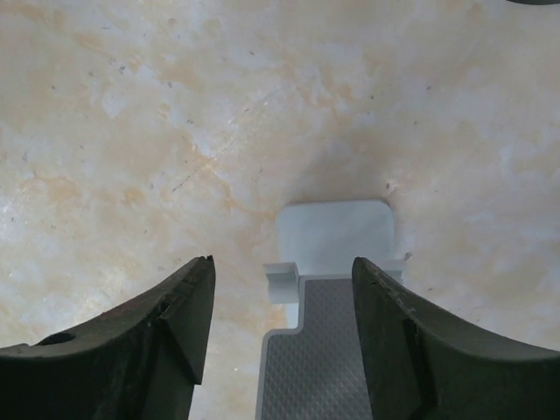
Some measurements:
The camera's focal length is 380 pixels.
(1) Find the distance between the spot at pixel (272, 268) and the camera.
[A] 15.2 in [B] 7.2 in [C] 3.4 in [D] 32.1 in
Solution: B
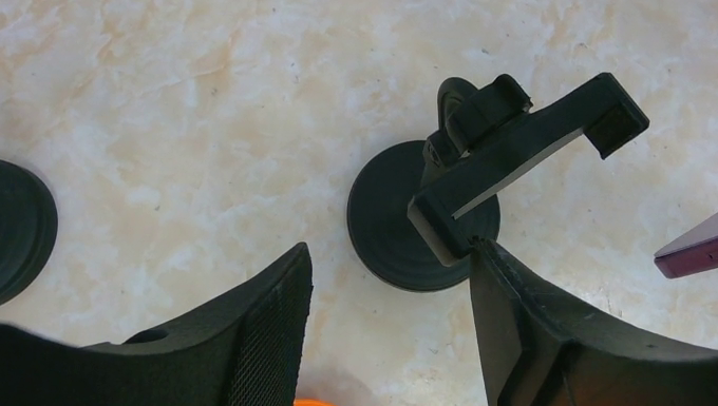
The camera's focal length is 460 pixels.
(2) Find the distance between the spot at pixel (336, 375) and the camera.
[A] 22.9 in [B] 6.9 in [C] 3.8 in [D] 12.6 in
Solution: D
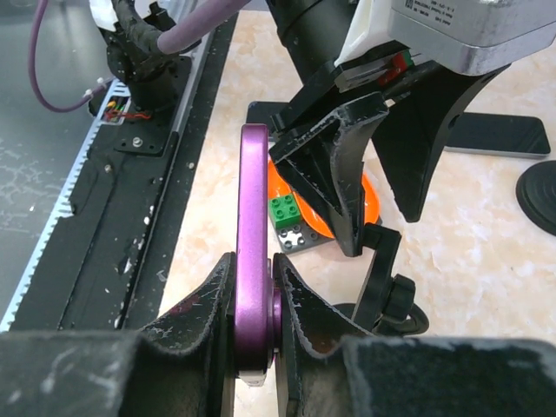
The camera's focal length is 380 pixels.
(3) Find the distance between the spot at pixel (453, 329) and the camera.
[A] 3.0 in [B] 9.2 in [C] 5.2 in [D] 16.0 in
Solution: D
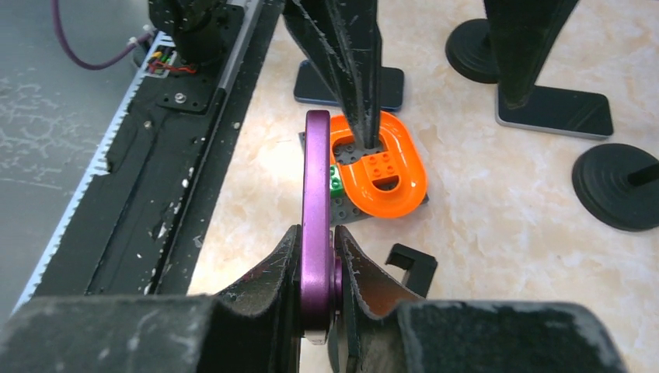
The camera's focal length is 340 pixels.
(4) Find the distance between the spot at pixel (567, 183) and the camera.
[A] 16.1 in [B] 25.6 in [C] 10.1 in
Solution: A
